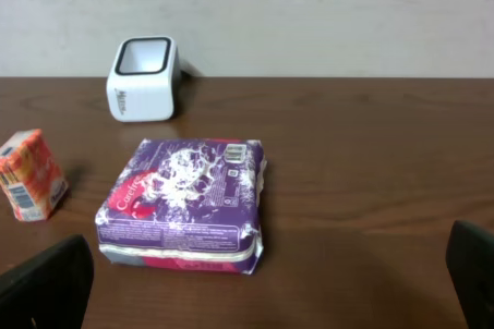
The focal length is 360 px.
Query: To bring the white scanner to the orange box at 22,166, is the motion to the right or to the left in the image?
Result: left
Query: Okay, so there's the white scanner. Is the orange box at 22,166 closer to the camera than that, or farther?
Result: closer
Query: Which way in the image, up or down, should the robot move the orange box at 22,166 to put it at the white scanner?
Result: up
